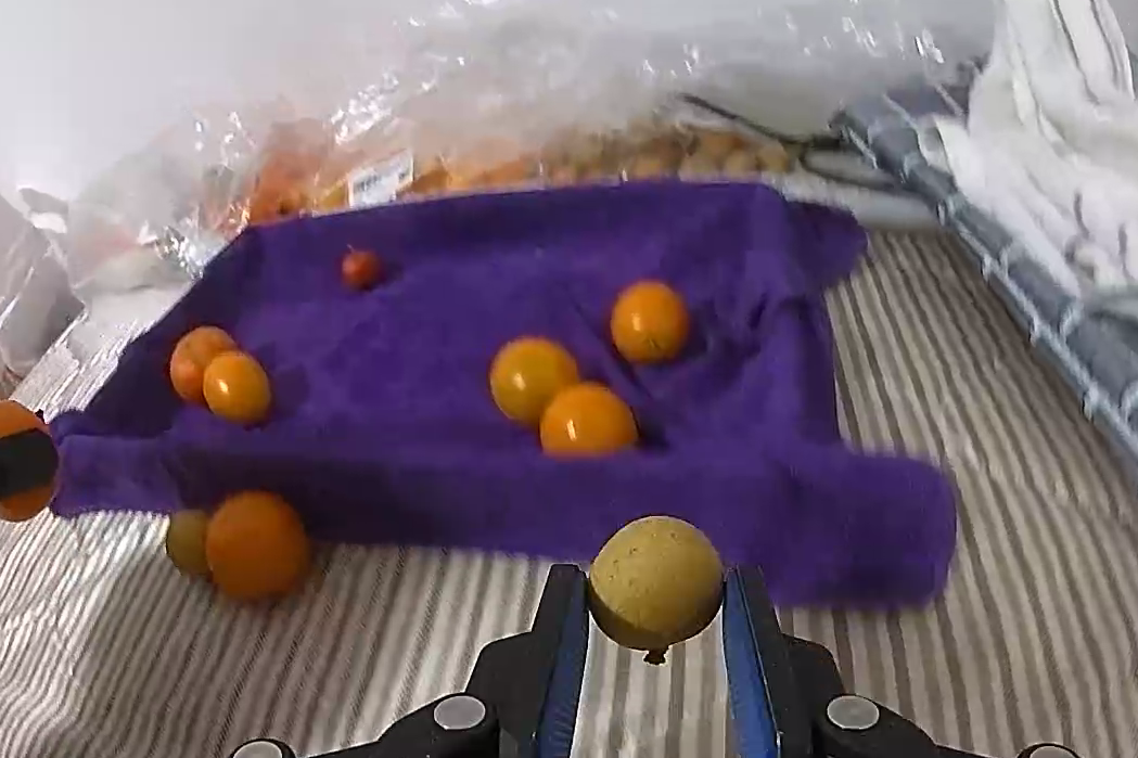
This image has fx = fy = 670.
**Question:** Listing them right to left as the camera sees them, which should I name first, the yellow-green fruit at (656,570) or the orange at (259,551)?
**Answer:** The yellow-green fruit

**Question:** If a bug swapped left and right in a detector, which object would it wrongly call the left one, the orange at (259,551) or the yellow-green fruit at (656,570)?
**Answer:** The yellow-green fruit

